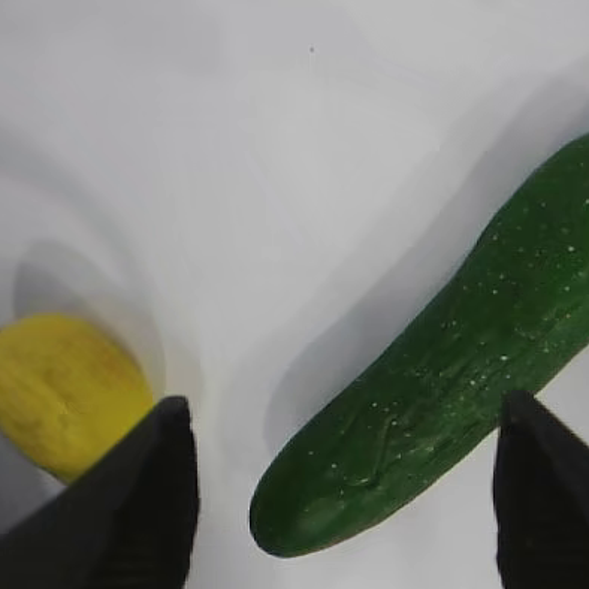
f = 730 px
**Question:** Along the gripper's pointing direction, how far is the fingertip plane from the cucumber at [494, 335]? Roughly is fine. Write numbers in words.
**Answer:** Nine centimetres.

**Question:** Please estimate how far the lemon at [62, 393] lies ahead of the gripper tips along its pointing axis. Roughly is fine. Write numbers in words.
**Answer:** Thirteen centimetres.

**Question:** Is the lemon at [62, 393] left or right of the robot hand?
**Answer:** Left.

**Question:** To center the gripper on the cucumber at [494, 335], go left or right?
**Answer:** Right.

